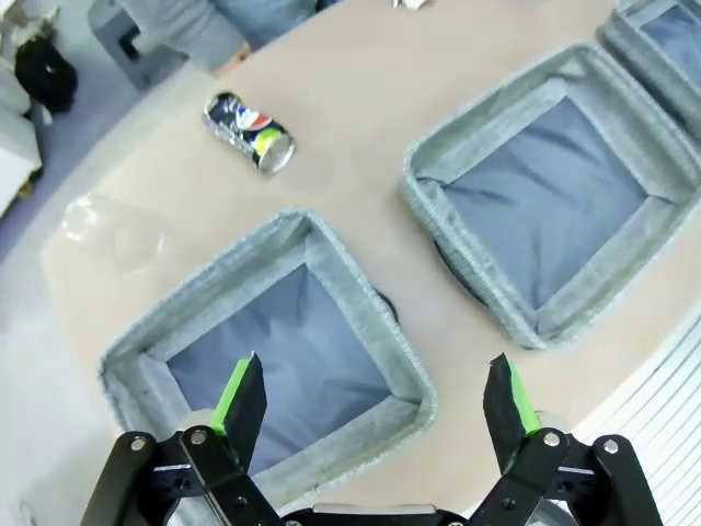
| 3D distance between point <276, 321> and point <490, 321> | 9 inches. |
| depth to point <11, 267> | 60 inches. |
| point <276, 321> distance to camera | 16 inches. |
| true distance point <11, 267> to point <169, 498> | 89 inches. |
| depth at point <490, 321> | 15 inches. |
